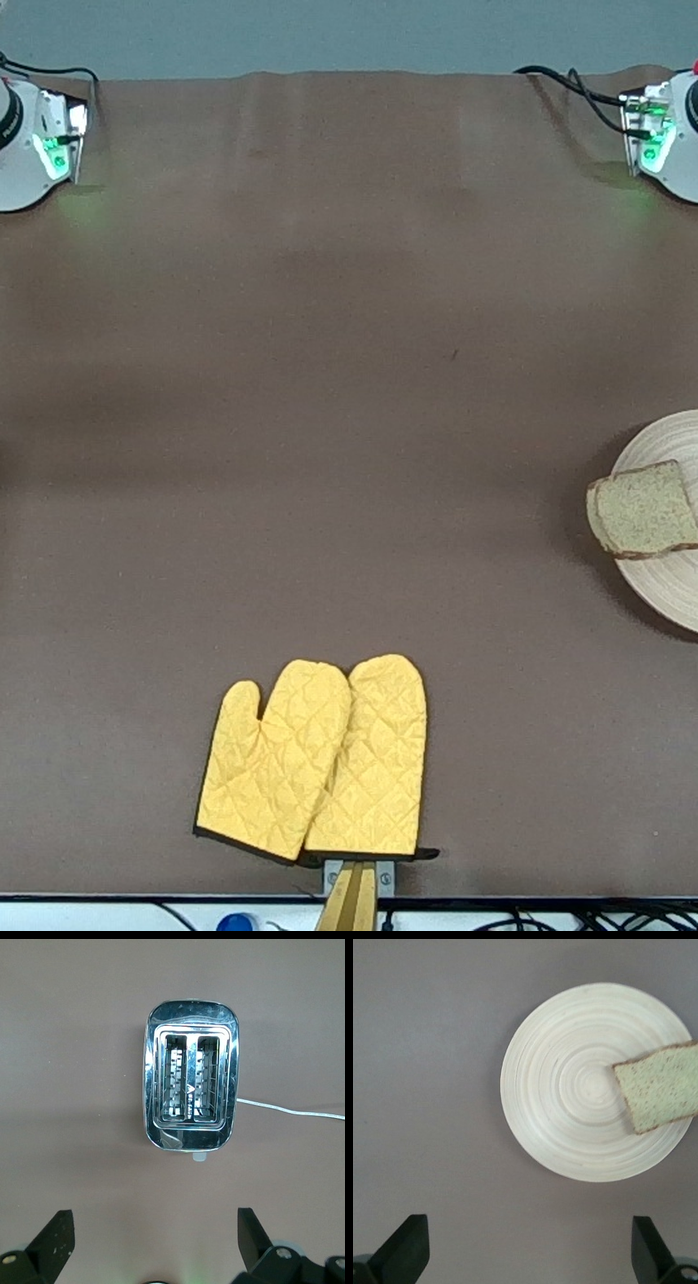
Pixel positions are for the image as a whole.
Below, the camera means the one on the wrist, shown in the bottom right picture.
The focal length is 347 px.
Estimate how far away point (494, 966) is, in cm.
53.5
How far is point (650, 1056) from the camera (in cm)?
51.5
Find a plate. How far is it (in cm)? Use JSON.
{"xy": [567, 1103], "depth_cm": 55.8}
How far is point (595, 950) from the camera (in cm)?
53.0
